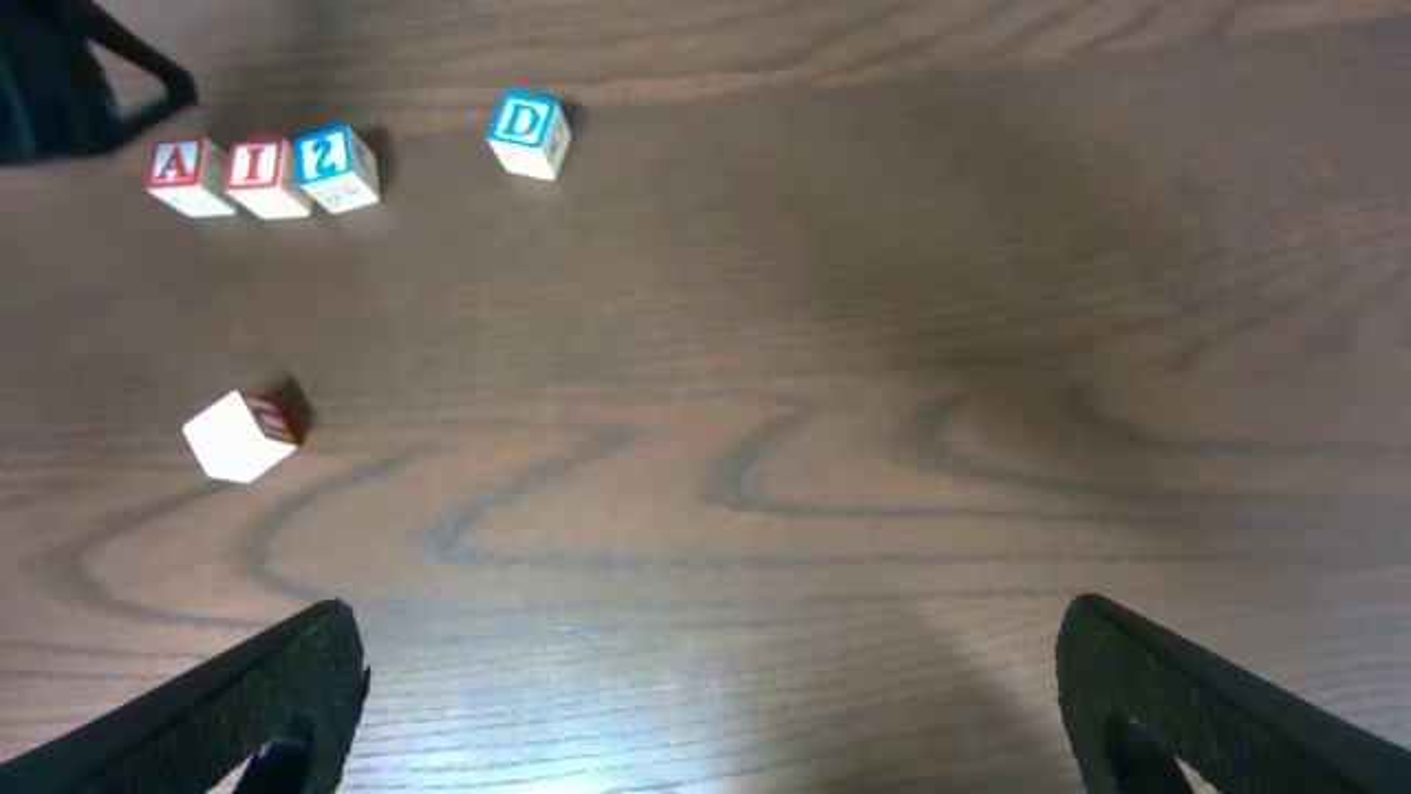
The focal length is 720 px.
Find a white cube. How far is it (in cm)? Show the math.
Position in the image: (237, 431)
Edge pixels: (217, 404), (263, 471)
Apparent span = √((263 − 217)² + (471 − 404)²) = 81 px
Actual span ≈ 3.8 cm
Distance from the camera = focal length × actual span ÷ apparent span = 720 × 3.8 ÷ 81 = 33.8 cm
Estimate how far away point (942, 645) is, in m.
0.32
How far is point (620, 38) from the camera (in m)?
0.41
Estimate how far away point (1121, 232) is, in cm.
35.8
